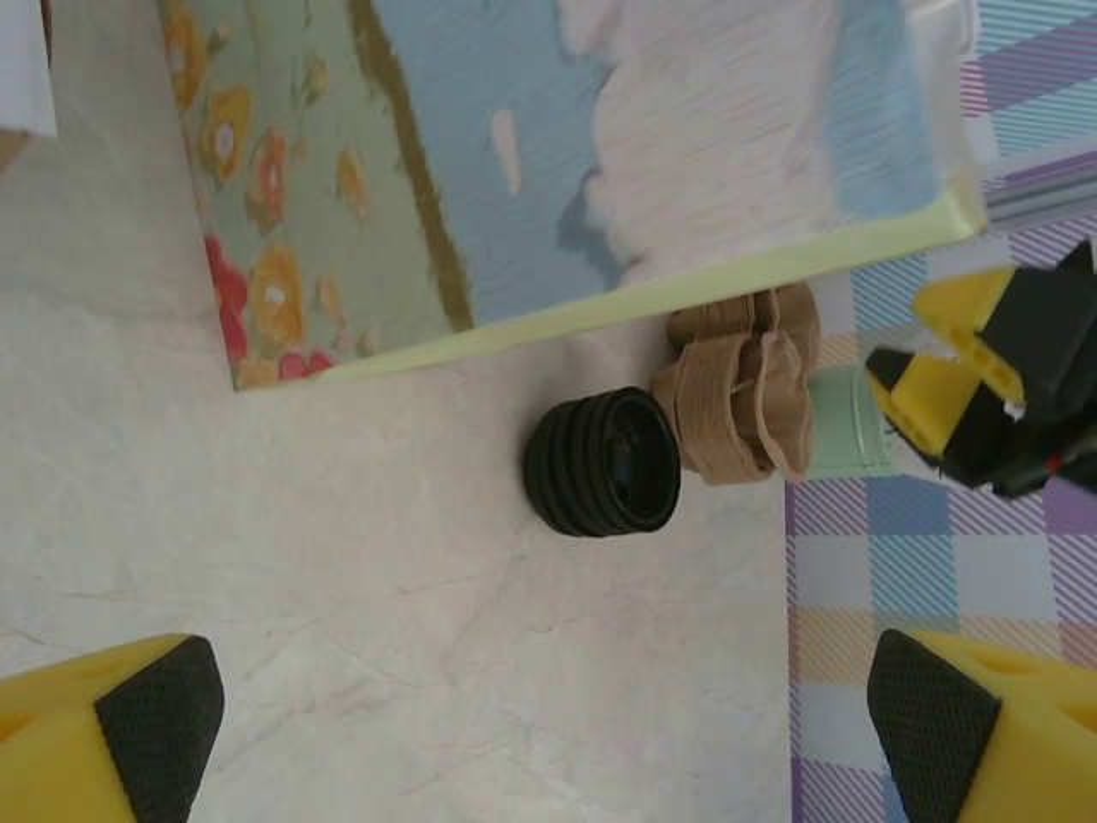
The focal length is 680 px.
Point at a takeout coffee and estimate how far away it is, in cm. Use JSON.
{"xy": [604, 465], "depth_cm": 38.8}
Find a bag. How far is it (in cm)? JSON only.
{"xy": [566, 155], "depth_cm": 16.3}
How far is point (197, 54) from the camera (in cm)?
27.1
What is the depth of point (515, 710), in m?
0.405
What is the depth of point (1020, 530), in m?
0.721
